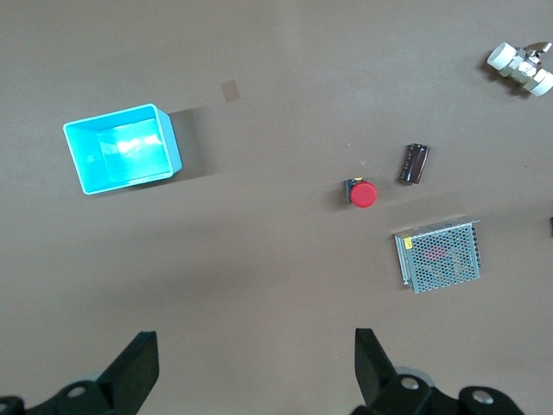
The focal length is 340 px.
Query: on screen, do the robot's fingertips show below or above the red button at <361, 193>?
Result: below
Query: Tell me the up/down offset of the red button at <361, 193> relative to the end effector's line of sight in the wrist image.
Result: up 0.060m
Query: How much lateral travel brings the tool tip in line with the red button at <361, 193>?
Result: right 0.130m
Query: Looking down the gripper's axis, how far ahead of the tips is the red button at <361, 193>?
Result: 0.333m
